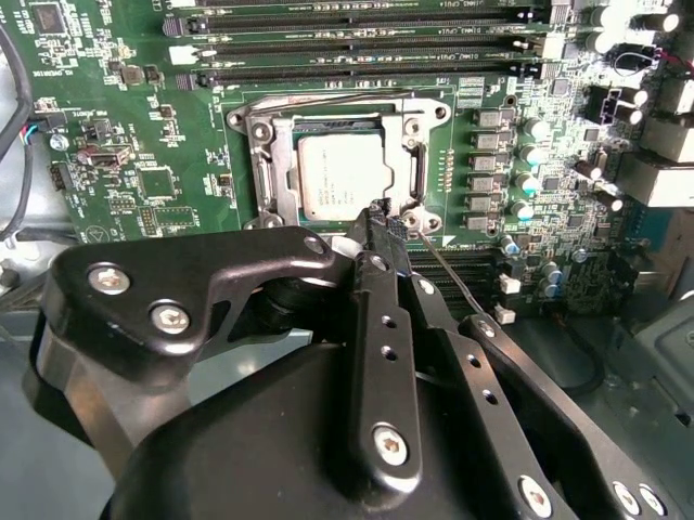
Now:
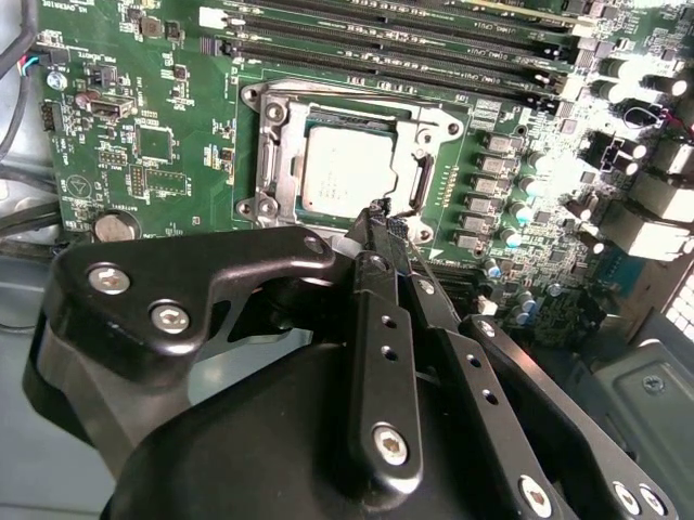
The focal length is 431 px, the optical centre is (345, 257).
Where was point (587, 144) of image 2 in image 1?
[584, 101]
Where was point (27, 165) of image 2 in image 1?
[50, 224]
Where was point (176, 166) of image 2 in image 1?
[180, 200]
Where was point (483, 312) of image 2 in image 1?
[506, 291]
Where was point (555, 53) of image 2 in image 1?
[529, 15]
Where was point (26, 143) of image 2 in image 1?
[45, 204]
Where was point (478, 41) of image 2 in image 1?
[448, 20]
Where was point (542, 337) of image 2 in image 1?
[577, 306]
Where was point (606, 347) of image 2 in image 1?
[646, 306]
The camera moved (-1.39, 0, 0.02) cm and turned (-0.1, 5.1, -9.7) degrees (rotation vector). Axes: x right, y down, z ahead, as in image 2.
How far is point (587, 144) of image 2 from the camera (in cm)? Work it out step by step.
In image 1: (584, 101)
Lens distortion: small
Without the rotation = (584, 101) rotated by (0.1, -5.1, 9.7) degrees = (558, 145)
Parallax in x = 558 - 587 = -29 px
Pixels from centre = 558 - 345 = 213 px
Depth = (focal length · move right - pixels from centre · move ahead) / parallax = (431 · (-1.39) - 213 · 0.02) / (-29) = (-599.09 - 4.26) / (-29) = -603.35 / (-29) = 20.8 cm
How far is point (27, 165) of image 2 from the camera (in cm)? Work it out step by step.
In image 1: (50, 224)
Lens distortion: small
Without the rotation = (50, 224) rotated by (0.1, -5.1, 9.7) degrees = (1, 165)
Parallax in x = 1 - 27 = -26 px
Pixels from centre = 1 - 345 = -344 px
Depth = (focal length · move right - pixels from centre · move ahead) / parallax = (431 · (-1.39) - (-344) · 0.02) / (-26) = (-599.09 - (-6.88)) / (-26) = -592.21 / (-26) = 22.8 cm
